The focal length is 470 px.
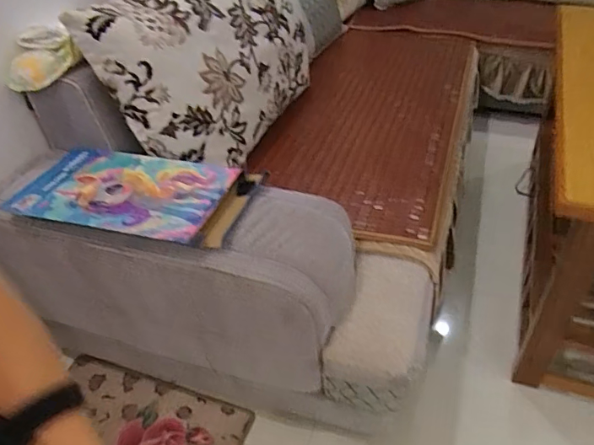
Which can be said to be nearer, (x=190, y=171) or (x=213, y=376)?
(x=190, y=171)

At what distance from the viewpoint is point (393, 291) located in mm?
1109

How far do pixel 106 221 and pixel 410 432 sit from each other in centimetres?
92.6

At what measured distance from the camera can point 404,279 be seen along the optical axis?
44.21 inches

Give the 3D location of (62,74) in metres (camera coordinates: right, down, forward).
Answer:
(-0.554, -0.354, 1.181)

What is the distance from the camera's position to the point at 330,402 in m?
1.137

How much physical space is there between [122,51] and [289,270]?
0.646 metres

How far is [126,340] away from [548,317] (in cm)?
109.4

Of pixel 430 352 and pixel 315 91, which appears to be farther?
pixel 315 91

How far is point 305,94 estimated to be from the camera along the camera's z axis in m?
2.050

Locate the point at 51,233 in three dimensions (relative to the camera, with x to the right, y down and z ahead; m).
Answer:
(-0.520, 0.022, 1.065)

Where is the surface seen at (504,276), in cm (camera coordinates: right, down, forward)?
(91.6, 23.6, 201.3)

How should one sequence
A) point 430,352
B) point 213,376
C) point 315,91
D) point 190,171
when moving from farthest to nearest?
1. point 315,91
2. point 430,352
3. point 213,376
4. point 190,171

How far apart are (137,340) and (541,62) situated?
211.1 cm

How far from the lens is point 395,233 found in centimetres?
121.8

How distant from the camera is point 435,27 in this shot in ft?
7.587

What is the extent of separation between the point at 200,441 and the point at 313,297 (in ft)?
2.088

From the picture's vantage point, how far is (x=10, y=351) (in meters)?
0.349

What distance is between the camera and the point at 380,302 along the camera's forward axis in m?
1.088

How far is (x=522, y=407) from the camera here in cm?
126.8

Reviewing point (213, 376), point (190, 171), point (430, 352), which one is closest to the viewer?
point (190, 171)

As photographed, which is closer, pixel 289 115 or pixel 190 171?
pixel 190 171

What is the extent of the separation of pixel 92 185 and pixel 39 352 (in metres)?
0.848
